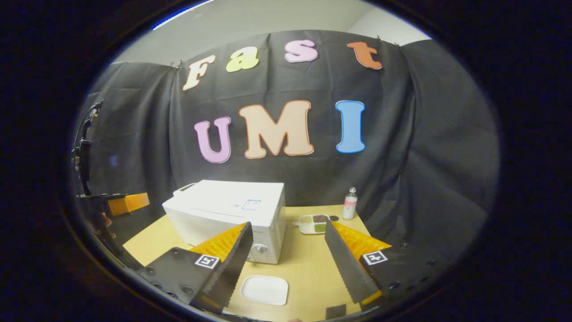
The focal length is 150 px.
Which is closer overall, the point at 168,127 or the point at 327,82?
the point at 327,82

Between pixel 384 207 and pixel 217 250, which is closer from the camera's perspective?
pixel 217 250

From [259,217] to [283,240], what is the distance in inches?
11.25

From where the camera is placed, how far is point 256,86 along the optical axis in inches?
26.18

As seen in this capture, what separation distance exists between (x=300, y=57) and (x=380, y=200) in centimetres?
112.6

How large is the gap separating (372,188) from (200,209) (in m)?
0.878

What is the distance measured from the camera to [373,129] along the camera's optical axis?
65.5cm

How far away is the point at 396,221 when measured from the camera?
0.716m

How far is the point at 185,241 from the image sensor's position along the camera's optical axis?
429mm

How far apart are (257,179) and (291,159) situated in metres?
0.234

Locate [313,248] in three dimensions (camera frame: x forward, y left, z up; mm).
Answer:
(475, -112, -375)

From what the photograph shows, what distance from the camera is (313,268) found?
0.367 meters

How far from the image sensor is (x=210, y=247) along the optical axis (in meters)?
0.083

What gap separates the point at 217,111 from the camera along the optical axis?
729mm

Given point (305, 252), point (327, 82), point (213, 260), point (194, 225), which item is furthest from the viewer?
point (327, 82)

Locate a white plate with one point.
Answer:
(264, 290)

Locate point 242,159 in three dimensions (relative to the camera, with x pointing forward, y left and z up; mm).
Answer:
(783, 239, 34)

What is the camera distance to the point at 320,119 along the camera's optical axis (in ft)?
2.201
